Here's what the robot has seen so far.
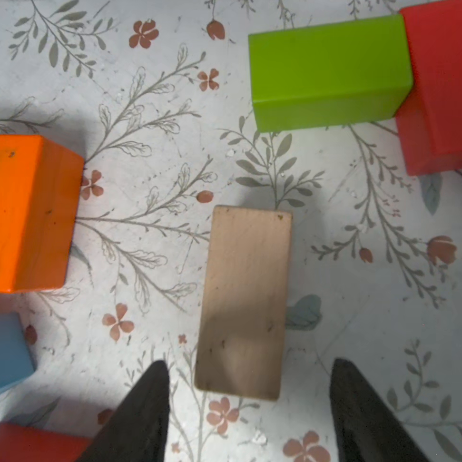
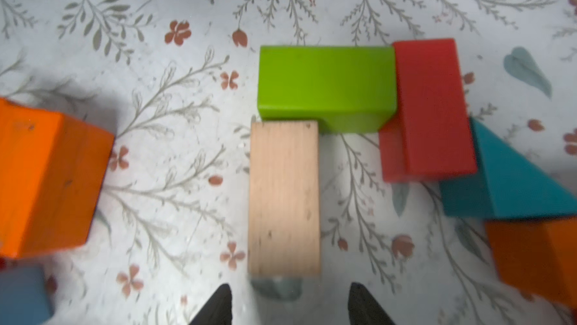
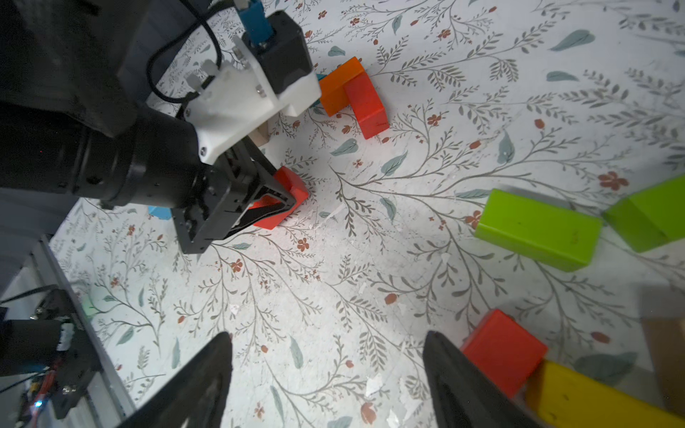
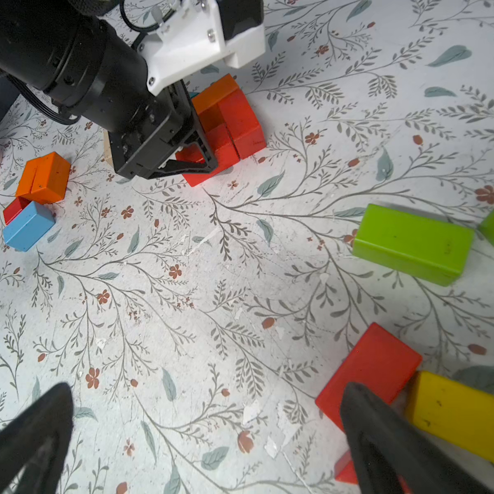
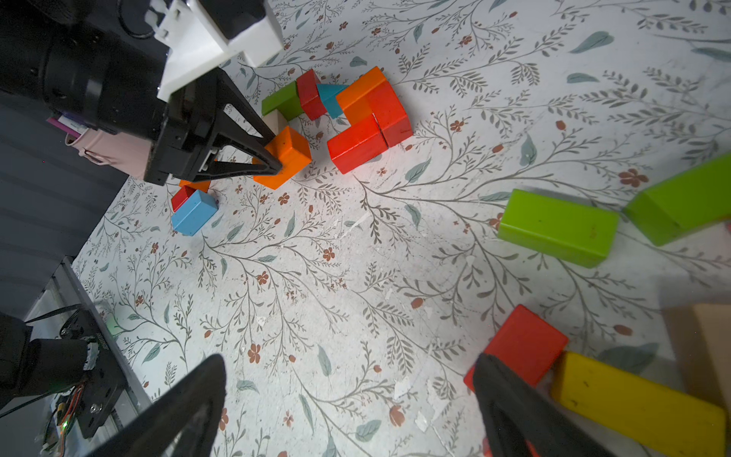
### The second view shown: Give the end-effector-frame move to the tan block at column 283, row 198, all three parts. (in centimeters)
0.5 cm to the left, then 4.0 cm up, then 1.2 cm forward

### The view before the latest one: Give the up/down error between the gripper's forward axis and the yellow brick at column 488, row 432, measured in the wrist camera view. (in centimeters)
5.1 cm down

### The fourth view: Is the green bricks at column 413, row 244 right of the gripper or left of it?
right

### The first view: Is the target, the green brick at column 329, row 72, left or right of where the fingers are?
right

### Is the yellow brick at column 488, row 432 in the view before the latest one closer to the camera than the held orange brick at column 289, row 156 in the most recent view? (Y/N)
Y

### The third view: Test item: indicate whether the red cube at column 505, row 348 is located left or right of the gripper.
right

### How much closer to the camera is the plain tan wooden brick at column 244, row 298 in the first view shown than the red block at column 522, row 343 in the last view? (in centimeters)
4.5 cm

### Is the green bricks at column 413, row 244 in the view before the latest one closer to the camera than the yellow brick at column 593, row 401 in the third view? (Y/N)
N

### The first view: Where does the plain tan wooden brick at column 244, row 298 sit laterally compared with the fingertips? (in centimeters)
0.4 cm to the left

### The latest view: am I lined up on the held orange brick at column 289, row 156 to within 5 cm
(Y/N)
N

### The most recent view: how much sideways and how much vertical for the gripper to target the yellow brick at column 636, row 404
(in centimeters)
14.3 cm to the right, then 4.6 cm down

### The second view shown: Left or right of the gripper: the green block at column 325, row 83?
right

